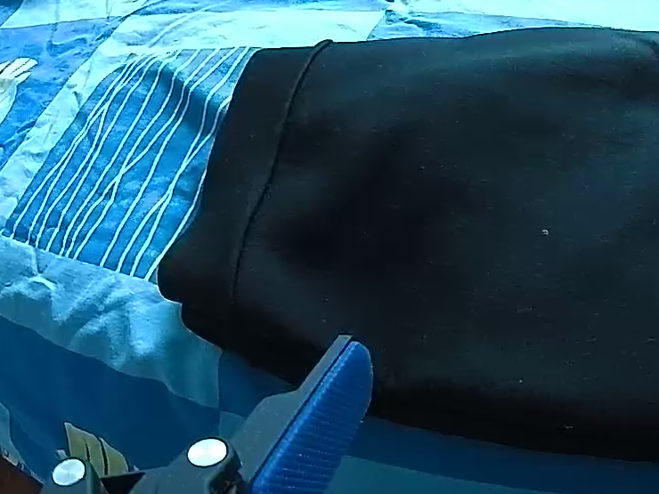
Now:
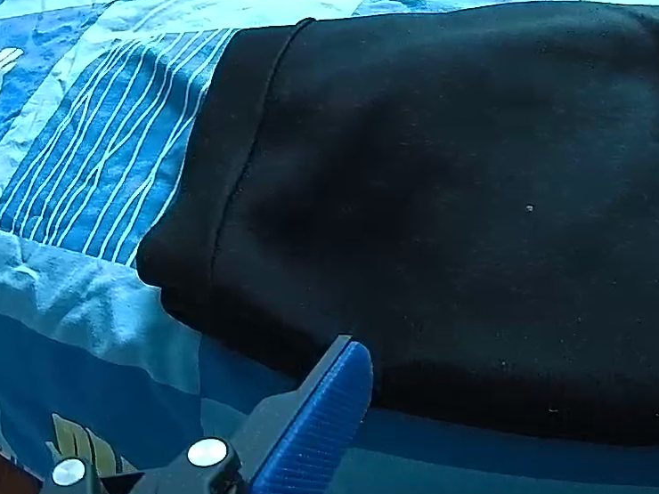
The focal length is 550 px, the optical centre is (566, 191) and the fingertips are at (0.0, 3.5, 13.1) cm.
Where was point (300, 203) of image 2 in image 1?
[319, 223]
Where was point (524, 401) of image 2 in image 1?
[535, 417]
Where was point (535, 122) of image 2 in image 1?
[547, 148]
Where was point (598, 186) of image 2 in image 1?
[610, 212]
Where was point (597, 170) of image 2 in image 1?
[609, 196]
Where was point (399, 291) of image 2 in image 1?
[414, 311]
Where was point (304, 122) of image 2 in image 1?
[322, 144]
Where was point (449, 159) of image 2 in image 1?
[463, 185]
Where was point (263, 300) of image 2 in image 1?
[284, 318]
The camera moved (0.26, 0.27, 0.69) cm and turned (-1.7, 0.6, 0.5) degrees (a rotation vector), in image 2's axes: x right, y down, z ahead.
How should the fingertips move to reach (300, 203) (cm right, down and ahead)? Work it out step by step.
Match in image 1: (319, 223)
Lens distortion: too large to triangulate
Estimated depth ≈ 17.2 cm
Right of the camera ≈ -9.1 cm
Down from the camera ≈ 0.4 cm
From the fingertips = (right, down, depth) − fingertips = (-9.1, 0.4, 17.2) − (0.0, 3.5, 13.1) = (-9.1, -3.1, 4.1) cm
Between the fingers? no
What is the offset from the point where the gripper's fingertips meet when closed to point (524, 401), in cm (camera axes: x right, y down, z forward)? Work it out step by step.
Match in image 1: (535, 417)
Lens distortion: too large to triangulate
Estimated depth ≈ 15.3 cm
Right of the camera ≈ -1.2 cm
Down from the camera ≈ 6.2 cm
From the fingertips = (right, down, depth) − fingertips = (-1.2, 6.2, 15.3) − (0.0, 3.5, 13.1) = (-1.2, 2.7, 2.2) cm
Between the fingers? no
